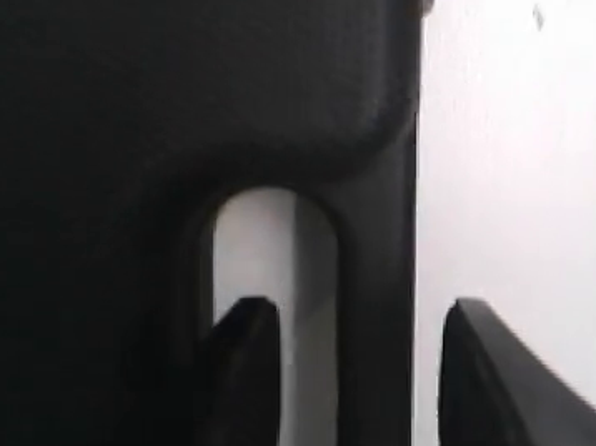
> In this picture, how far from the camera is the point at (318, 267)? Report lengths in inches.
7.4 in
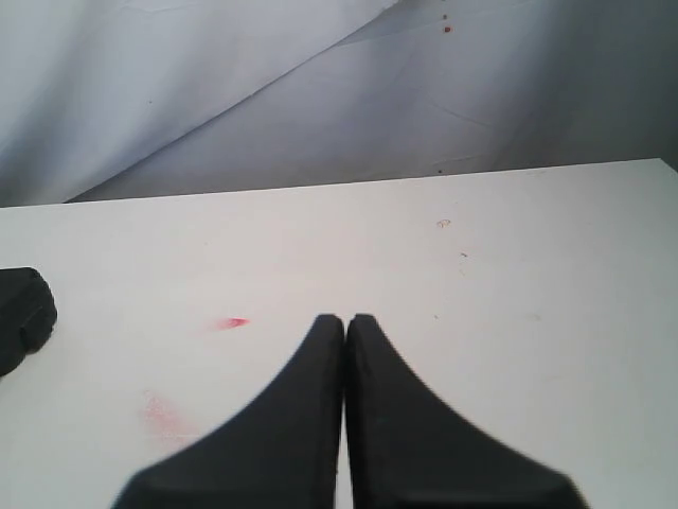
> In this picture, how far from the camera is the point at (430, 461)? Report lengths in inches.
2.4 in
